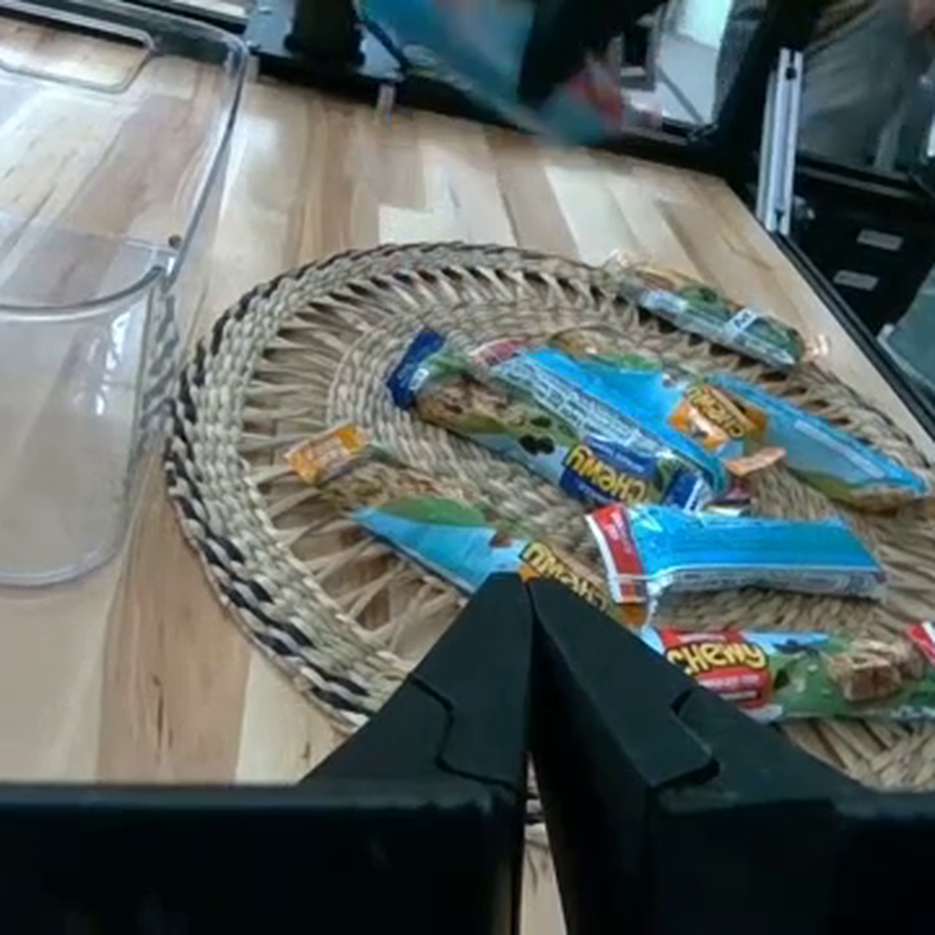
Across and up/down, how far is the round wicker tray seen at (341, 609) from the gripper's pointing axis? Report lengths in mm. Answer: 47 mm left; 69 mm down
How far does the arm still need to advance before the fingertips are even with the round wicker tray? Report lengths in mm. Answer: 129 mm
